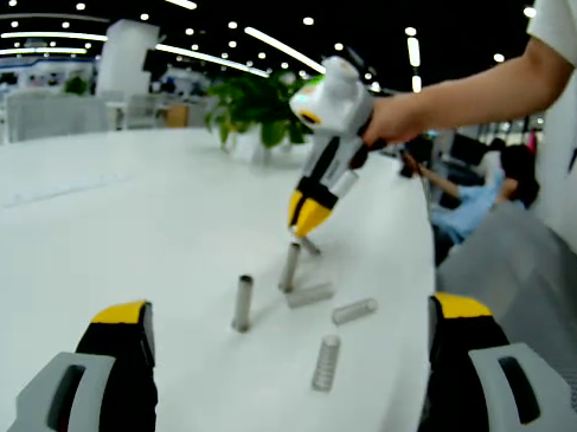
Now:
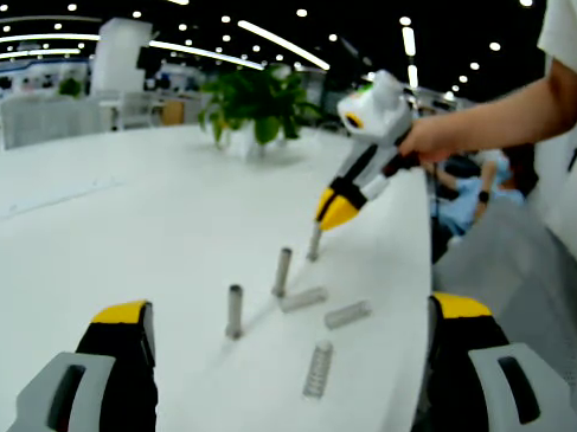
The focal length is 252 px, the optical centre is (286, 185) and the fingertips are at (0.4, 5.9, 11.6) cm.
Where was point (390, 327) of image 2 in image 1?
[394, 324]
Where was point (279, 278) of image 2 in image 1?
[286, 273]
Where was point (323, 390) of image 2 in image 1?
[331, 384]
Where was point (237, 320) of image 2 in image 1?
[245, 312]
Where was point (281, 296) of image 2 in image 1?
[288, 291]
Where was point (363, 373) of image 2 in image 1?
[369, 368]
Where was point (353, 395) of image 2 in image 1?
[360, 390]
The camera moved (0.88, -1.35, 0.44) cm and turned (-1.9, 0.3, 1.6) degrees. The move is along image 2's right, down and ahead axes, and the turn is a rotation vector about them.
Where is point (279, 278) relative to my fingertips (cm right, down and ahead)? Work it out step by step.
Match in image 1: (286, 273)
Lens distortion: too large to triangulate
Depth ~ 24.7 cm
Right of the camera ~ -0.8 cm
Down from the camera ~ 9.6 cm
From the fingertips = (right, down, depth) - fingertips = (-0.8, 9.6, 24.7) - (0.4, 5.9, 11.6) = (-1.2, 3.7, 13.1) cm
If I closed now, would that point be between the fingertips? no
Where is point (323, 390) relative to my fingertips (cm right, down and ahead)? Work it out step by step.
Match in image 1: (331, 384)
Lens distortion: too large to triangulate
Depth ~ 15.0 cm
Right of the camera ~ 3.0 cm
Down from the camera ~ 16.3 cm
From the fingertips = (right, down, depth) - fingertips = (3.0, 16.3, 15.0) - (0.4, 5.9, 11.6) = (2.6, 10.4, 3.4) cm
If I closed now, would that point be between the fingertips? no
